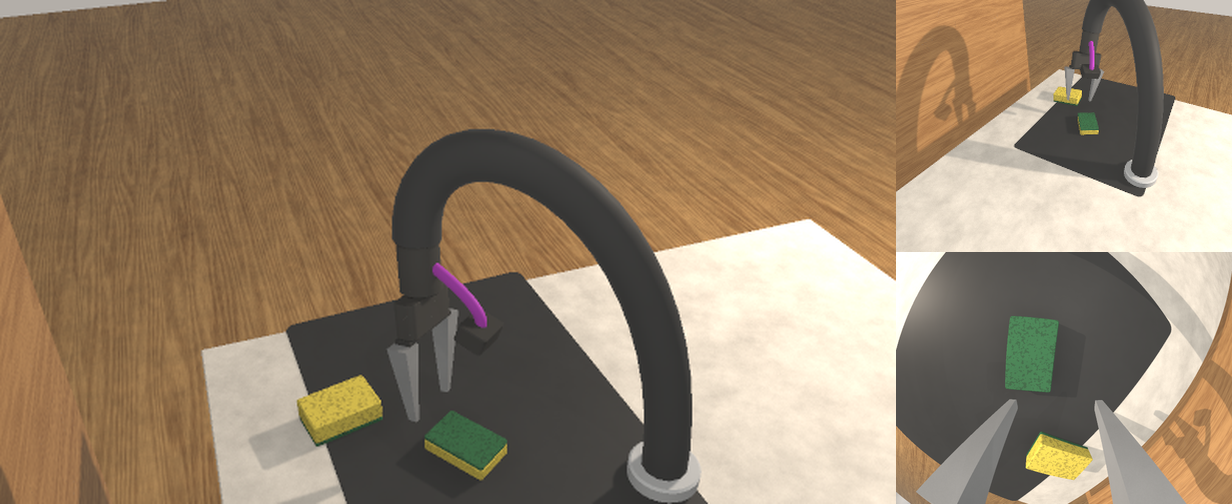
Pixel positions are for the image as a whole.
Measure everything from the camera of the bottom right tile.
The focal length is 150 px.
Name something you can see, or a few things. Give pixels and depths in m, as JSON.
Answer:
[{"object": "sponge", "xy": [1030, 353], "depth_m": 0.177}]

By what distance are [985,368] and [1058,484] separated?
29.2 cm

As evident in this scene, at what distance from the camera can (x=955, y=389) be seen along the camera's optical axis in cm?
19.5

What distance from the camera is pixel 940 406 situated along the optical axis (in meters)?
0.197

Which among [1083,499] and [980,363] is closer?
[980,363]

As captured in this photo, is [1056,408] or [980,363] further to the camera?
[1056,408]

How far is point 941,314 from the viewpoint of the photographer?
160 millimetres

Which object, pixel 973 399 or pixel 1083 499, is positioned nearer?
pixel 973 399

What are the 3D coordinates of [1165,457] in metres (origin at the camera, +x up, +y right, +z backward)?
(-0.265, 0.335, -0.364)

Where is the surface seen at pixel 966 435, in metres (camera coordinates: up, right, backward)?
(-0.104, -0.177, -0.218)

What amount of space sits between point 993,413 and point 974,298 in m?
0.178

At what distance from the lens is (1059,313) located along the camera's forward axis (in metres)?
0.191

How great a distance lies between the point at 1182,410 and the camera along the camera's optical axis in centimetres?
41.4

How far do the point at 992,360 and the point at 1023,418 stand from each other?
0.330 ft

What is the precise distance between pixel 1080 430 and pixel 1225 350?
0.660 m

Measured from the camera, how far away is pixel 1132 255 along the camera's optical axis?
0.583 ft

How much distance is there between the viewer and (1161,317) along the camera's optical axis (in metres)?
0.214

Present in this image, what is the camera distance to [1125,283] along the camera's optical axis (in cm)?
19.1
